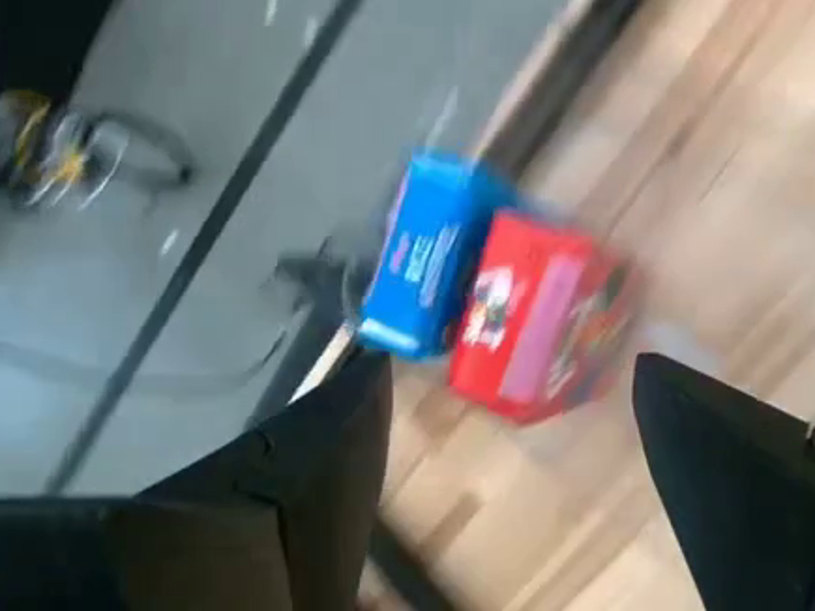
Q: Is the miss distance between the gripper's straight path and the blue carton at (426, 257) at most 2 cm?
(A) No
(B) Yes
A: A
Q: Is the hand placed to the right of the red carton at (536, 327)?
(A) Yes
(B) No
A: B
